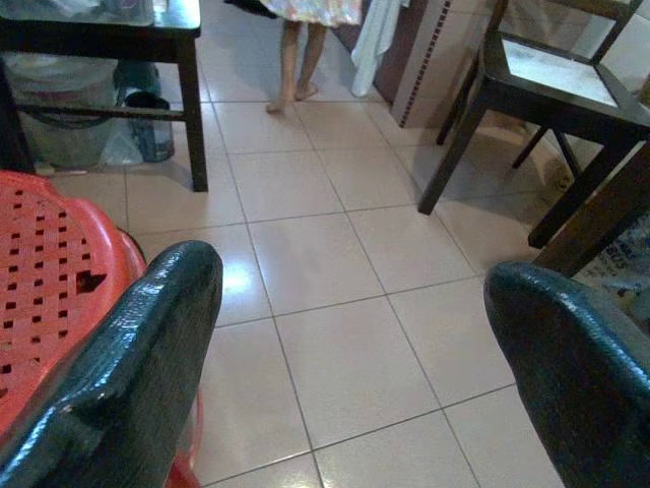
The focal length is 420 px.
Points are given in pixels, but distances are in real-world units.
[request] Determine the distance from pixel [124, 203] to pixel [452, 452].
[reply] approx 886 mm
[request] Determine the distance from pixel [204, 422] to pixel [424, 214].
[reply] approx 766 mm
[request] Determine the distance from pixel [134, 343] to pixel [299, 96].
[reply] approx 1436 mm
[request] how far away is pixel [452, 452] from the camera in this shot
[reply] I'd estimate 773 mm.
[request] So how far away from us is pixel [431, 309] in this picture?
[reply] 963 mm.
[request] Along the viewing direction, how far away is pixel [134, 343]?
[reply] I'd estimate 61 mm.
